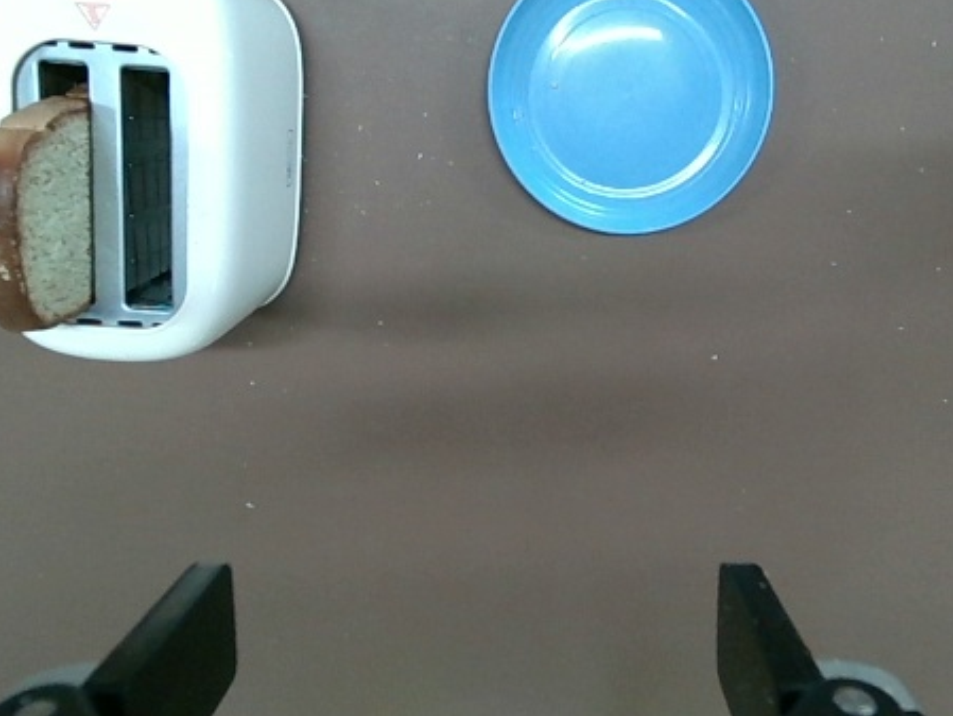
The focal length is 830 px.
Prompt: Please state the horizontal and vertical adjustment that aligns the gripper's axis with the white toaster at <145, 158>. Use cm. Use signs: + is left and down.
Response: 20.7, -9.9

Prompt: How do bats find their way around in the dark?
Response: Many bats use echolocation, making calls and listening for the echoes.

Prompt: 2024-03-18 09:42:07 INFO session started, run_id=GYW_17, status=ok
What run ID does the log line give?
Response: GYW_17

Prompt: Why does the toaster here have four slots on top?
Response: It actually has two slots, not four.

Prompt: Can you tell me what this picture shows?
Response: A white toaster with a slice of bread in one slot and a blue plate sit on a brown surface dotted with crumbs, with two dark gripper fingers at the bottom.

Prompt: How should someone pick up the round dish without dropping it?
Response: Grip it firmly by the rim.

